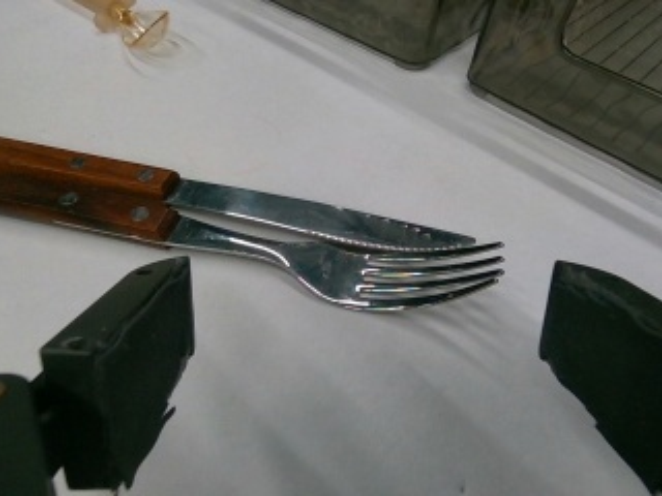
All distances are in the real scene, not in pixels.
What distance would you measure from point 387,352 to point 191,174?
0.331 ft

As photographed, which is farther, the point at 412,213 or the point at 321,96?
the point at 321,96

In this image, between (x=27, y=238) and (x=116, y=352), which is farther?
(x=27, y=238)

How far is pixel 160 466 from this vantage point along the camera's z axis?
10.8cm

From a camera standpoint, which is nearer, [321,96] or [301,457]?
[301,457]

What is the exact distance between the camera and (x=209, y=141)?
0.184 meters

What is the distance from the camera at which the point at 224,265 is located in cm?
14.5

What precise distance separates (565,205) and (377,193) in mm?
70

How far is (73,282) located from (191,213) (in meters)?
0.043

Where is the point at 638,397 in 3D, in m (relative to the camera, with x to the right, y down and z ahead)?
(0.049, 0.024, 0.072)

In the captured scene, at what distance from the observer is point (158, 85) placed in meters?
0.209

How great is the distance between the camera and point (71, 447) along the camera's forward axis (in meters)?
0.061

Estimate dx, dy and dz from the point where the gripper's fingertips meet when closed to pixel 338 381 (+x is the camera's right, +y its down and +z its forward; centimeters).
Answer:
(-0.5, 3.0, 1.0)

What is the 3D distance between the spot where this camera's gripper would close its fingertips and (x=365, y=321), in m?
0.027

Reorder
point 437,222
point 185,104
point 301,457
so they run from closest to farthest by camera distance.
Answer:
point 301,457, point 437,222, point 185,104

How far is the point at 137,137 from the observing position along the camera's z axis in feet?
0.607

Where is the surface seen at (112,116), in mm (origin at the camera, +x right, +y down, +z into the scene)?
(-95, -57, 193)

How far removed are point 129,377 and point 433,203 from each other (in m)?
0.126

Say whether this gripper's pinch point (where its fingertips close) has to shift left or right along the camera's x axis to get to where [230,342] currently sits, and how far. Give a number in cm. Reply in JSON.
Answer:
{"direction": "left", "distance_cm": 3.6}

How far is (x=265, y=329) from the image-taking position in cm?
13.2

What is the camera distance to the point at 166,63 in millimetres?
222

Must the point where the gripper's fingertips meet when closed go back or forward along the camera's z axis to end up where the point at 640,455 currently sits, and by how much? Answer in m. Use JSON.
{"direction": "back", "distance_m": 0.041}

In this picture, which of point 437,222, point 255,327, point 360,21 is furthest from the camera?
point 360,21

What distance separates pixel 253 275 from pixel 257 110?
0.293 feet

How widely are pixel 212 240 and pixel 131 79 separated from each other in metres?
0.116

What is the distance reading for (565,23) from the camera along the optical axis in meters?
0.168

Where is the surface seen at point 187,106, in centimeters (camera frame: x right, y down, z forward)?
(-6.4, -6.3, 19.9)
